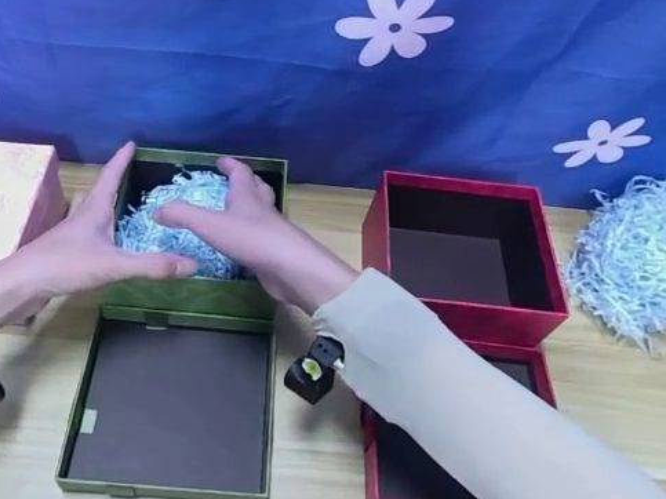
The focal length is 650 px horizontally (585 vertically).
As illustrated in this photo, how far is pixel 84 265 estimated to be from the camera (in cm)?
43.5

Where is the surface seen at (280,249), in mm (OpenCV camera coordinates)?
(-35, 0, 430)

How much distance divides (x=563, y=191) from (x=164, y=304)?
44.6 cm

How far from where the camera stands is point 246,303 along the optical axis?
550 millimetres

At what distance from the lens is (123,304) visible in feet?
1.744

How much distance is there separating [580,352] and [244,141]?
1.269 ft

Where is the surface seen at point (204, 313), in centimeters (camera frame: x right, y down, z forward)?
(-11.0, 6.1, 55.8)

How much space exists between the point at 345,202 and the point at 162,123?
0.738 feet

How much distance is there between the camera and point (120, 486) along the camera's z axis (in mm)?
469

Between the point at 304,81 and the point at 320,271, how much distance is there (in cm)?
20.7

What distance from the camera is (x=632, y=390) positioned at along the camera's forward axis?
651 millimetres

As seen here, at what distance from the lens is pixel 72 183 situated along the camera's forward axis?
62.6 centimetres

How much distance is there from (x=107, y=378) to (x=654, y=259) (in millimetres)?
494

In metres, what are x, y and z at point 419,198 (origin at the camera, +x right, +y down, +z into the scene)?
(0.098, -0.065, 0.757)

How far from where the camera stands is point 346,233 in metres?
0.687

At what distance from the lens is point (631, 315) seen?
0.645 meters

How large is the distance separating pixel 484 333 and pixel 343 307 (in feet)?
0.691

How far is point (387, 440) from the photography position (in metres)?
0.511
